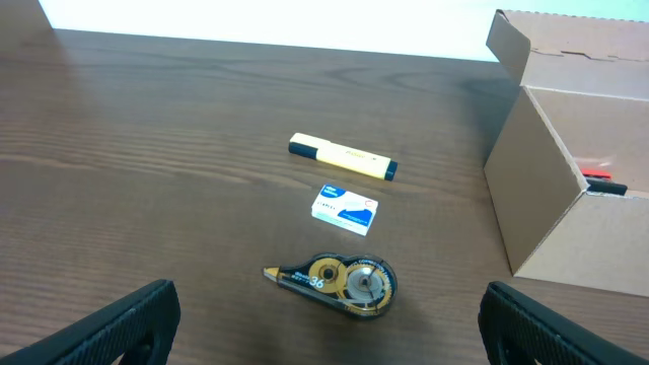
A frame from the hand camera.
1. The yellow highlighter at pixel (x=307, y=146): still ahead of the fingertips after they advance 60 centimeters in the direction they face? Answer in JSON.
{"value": false}
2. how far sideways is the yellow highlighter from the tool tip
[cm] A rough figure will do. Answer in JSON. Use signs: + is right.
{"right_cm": -2}
